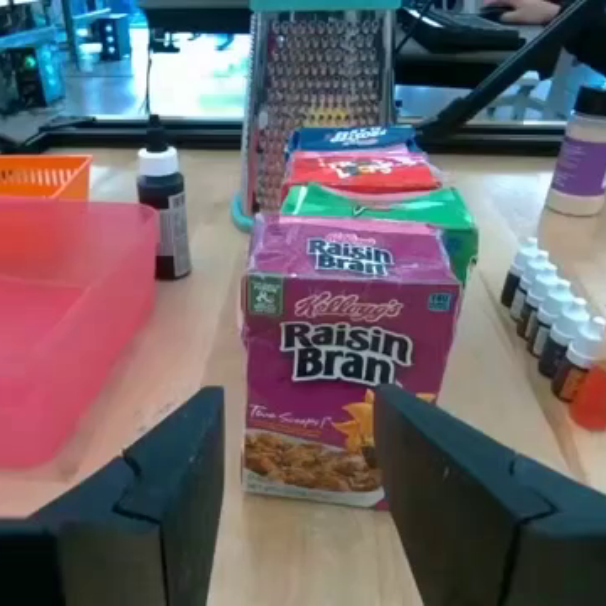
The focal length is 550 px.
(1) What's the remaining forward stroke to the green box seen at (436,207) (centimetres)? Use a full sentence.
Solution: The axial distance from the jaws to the green box seen at (436,207) is 12.5 cm.
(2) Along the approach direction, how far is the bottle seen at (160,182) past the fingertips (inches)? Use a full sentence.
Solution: The along-axis distance from the fingertips to the bottle seen at (160,182) works out to 11.2 in.
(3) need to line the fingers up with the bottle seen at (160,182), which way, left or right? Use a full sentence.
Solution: To line up with the bottle seen at (160,182), the gripper must shift left.
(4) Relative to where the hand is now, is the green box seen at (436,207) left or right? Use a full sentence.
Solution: The green box seen at (436,207) is positioned to the gripper's right.
